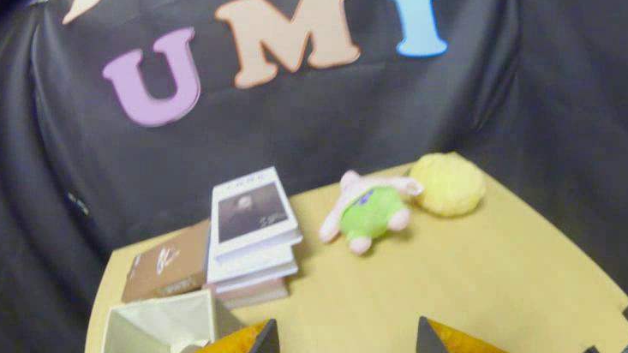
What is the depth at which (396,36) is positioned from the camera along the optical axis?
0.748 m

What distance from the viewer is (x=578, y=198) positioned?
668mm

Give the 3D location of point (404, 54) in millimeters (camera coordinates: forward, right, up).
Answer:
(779, 264, 454)

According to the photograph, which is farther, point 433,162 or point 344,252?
point 433,162

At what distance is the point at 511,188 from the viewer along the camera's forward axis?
1.027 m

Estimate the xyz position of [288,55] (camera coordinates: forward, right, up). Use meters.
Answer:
(0.746, -0.084, 0.406)

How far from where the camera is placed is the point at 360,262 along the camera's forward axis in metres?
0.523

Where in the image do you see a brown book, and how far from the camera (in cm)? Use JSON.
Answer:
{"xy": [169, 265], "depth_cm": 53.7}

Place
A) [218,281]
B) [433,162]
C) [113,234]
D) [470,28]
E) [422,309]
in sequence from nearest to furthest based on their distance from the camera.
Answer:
[422,309] < [218,281] < [433,162] < [470,28] < [113,234]

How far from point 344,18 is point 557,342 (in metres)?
0.999

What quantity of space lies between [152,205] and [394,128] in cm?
88.1

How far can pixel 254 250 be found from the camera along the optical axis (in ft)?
1.617

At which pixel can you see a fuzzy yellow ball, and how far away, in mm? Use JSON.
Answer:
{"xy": [447, 185], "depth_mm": 560}

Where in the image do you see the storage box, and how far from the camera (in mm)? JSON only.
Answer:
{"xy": [160, 333], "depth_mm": 351}

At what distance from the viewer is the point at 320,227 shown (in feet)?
1.978

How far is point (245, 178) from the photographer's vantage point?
73.8cm

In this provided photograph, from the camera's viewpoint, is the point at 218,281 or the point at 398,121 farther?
the point at 398,121

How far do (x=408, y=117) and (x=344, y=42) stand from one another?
34.9cm

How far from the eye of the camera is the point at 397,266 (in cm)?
49.1

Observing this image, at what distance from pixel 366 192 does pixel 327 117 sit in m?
0.394
